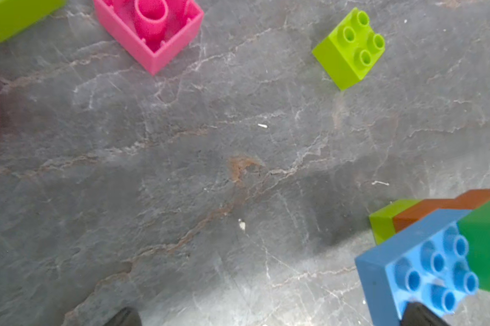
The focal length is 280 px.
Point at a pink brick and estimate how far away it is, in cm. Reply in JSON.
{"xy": [148, 12], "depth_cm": 12.8}
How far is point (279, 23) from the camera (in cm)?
17.4
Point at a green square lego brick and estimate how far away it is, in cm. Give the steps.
Position in the image: (348, 51)
Edge pixels: (332, 30), (370, 68)
Size in pixels = √((370 − 332)² + (68 − 30)²) = 54 px
Real size ≈ 3.1 cm
Depth = focal length × real size ÷ size in pixels = 280 × 3.1 ÷ 54 = 16.1 cm
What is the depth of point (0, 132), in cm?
11.3
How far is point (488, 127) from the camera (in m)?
0.253
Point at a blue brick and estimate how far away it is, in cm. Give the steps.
Position in the image: (416, 268)
Edge pixels: (366, 300), (468, 249)
Size in pixels = √((468 − 366)² + (300 − 249)²) = 114 px
Real size ≈ 5.0 cm
Depth = focal length × real size ÷ size in pixels = 280 × 5.0 ÷ 114 = 12.3 cm
